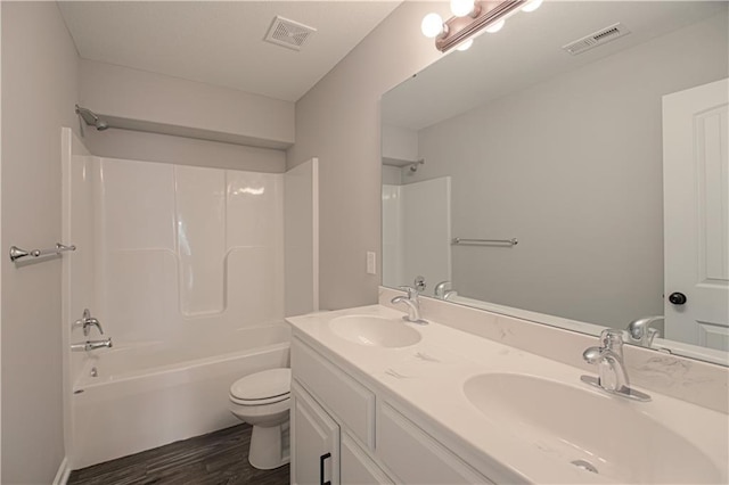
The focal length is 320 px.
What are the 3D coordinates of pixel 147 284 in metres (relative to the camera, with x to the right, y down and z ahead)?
(-1.67, 0.32, 2.46)

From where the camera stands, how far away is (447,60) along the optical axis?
4.56 feet

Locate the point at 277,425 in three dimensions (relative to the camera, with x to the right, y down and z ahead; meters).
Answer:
(-0.50, 1.05, 1.84)

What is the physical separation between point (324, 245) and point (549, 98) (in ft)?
5.38

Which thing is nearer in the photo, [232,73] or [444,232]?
[444,232]

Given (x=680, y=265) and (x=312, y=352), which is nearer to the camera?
(x=680, y=265)

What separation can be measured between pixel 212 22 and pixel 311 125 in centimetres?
90

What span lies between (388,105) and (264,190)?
5.41 feet

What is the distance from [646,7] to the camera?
2.79 feet

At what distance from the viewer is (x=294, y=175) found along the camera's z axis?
2.74 m

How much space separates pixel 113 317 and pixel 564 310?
2813 mm

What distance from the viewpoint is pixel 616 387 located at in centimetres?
75

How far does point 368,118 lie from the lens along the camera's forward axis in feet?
6.04

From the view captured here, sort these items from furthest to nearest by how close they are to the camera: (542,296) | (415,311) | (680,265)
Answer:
(415,311) > (542,296) > (680,265)

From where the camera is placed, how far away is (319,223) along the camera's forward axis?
238cm

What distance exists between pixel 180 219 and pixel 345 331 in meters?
1.90

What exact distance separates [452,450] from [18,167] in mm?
1694

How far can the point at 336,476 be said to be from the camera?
3.49 feet

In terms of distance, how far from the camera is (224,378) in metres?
2.14

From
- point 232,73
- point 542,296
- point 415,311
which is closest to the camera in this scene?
point 542,296

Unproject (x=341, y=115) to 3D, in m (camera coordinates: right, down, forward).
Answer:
(-0.15, -0.83, 2.09)

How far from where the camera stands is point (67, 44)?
1772 millimetres

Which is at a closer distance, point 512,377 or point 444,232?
point 512,377
